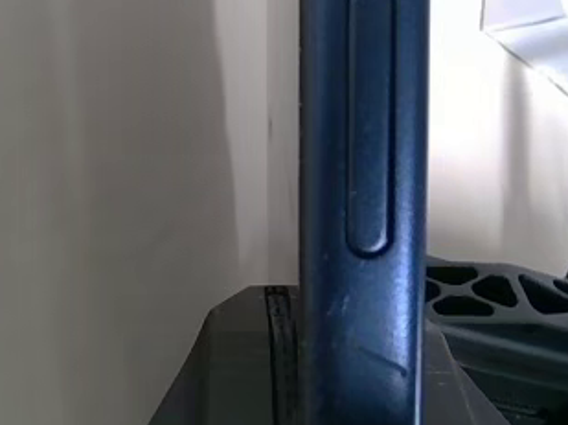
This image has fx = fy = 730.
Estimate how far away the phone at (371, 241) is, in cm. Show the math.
Physical size ≈ 1.0 cm
Opposite edges: (300, 240), (423, 242)
Size in pixels = √((423 - 300)² + (242 - 240)²) = 123 px
Distance = focal length × physical size / size in pixels = 730 × 1.0 / 123 = 5.9 cm
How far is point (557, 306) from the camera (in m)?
0.136
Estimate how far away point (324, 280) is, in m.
0.059
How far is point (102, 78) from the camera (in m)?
0.108
